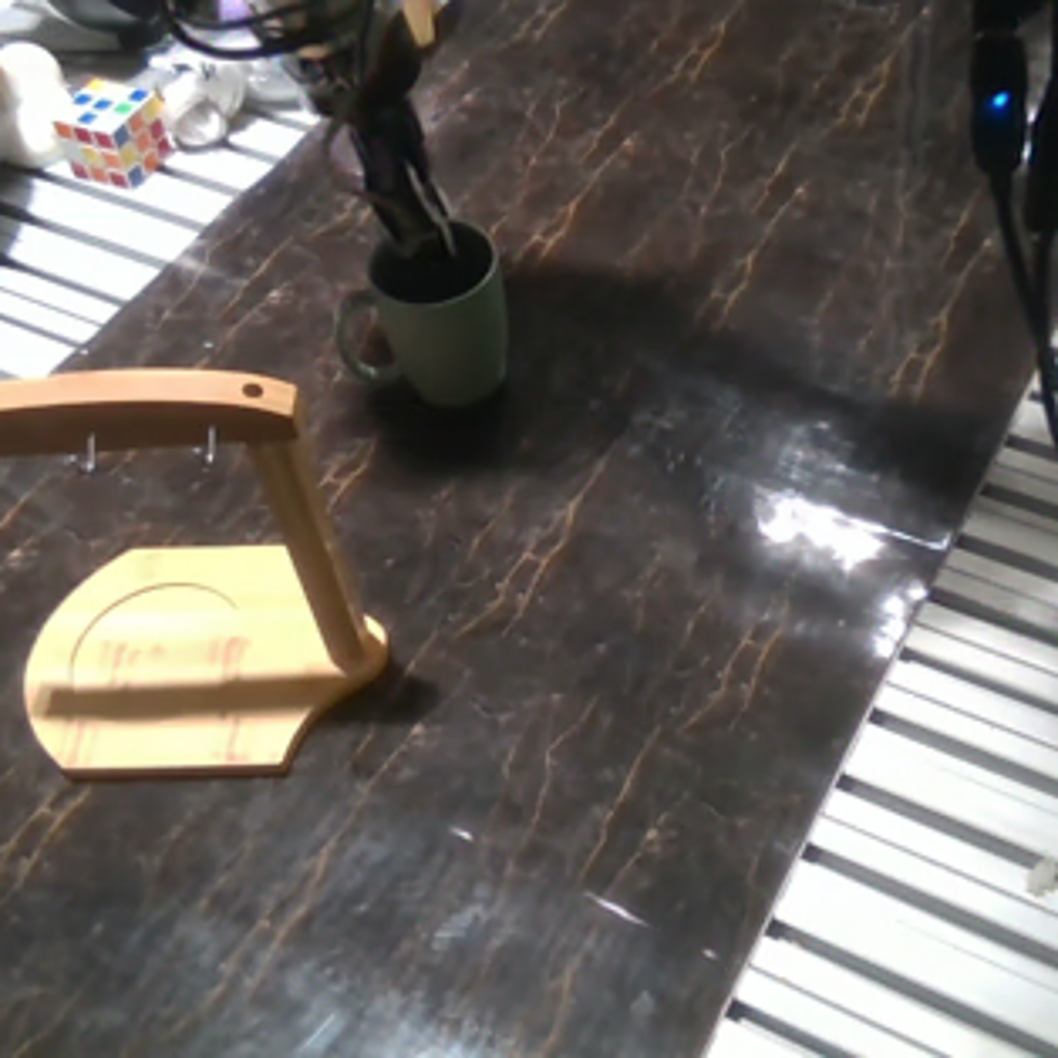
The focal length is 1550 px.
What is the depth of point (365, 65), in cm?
84.2
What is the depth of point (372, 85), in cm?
85.2
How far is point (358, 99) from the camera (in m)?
0.856
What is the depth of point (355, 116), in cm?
86.3
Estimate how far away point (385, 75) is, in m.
0.853
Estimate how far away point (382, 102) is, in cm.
86.2
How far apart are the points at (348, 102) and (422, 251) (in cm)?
12.0
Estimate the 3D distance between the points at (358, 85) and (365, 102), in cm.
1.1
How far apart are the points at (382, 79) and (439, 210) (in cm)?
14.9
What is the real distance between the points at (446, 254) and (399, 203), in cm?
8.5
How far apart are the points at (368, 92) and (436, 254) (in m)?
0.128
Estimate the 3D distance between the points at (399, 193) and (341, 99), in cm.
5.9
